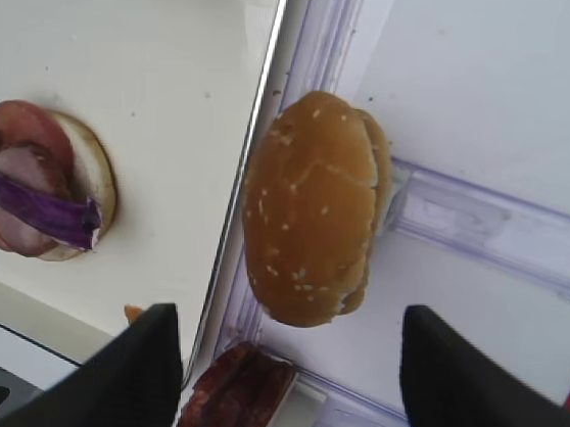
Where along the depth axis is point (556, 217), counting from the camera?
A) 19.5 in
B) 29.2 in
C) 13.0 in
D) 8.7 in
D)

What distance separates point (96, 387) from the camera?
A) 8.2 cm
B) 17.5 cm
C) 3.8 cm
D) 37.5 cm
A)

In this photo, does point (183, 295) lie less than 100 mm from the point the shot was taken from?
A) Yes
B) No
B)

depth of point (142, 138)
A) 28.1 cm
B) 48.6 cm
A)

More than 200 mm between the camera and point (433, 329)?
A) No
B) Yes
A)

